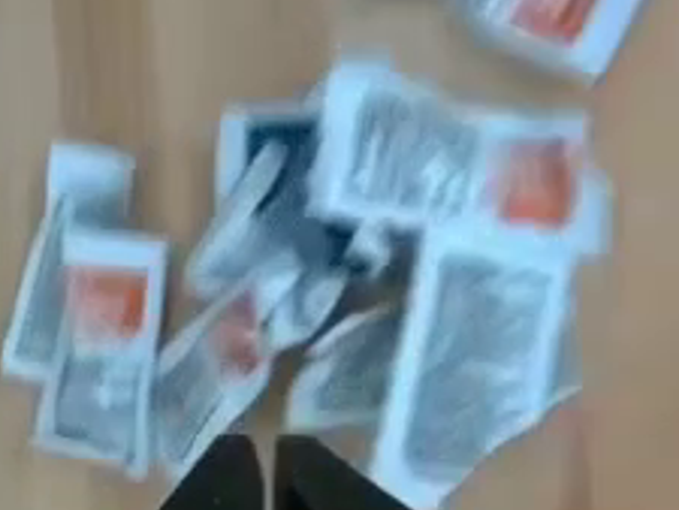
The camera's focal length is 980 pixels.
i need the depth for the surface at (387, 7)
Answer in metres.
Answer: 0.236 m
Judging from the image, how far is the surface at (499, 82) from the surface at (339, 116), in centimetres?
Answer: 3.9 cm
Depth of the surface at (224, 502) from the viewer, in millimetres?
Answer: 84 mm
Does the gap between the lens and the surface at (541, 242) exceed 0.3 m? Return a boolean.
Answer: false
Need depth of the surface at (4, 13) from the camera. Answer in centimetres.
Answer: 26.5 cm
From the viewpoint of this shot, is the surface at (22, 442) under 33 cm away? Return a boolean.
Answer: true
